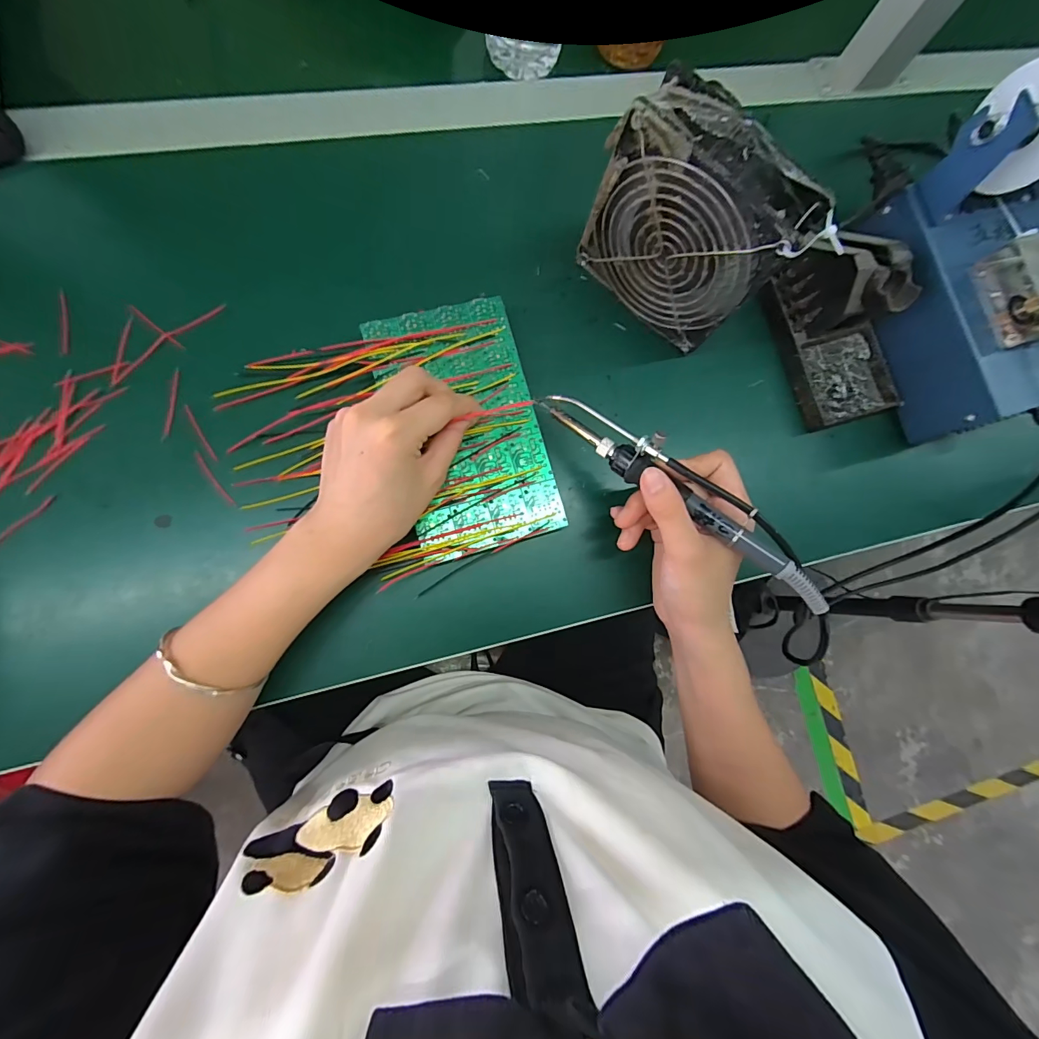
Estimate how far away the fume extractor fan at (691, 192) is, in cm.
28.9
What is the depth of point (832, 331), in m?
0.299
